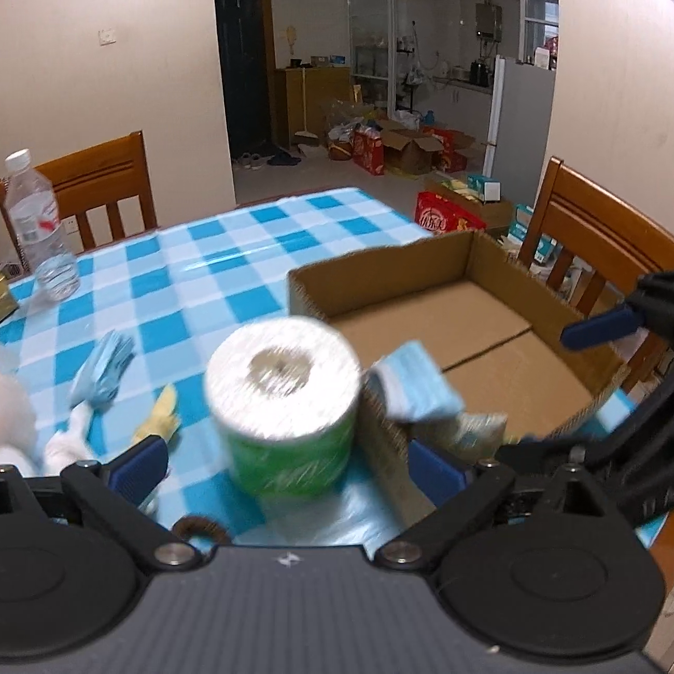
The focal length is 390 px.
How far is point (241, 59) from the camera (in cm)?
307.7
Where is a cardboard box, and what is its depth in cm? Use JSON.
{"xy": [566, 306], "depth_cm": 32.2}
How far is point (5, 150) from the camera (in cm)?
138.1
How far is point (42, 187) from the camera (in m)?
0.393
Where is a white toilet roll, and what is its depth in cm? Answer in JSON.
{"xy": [284, 399], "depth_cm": 22.7}
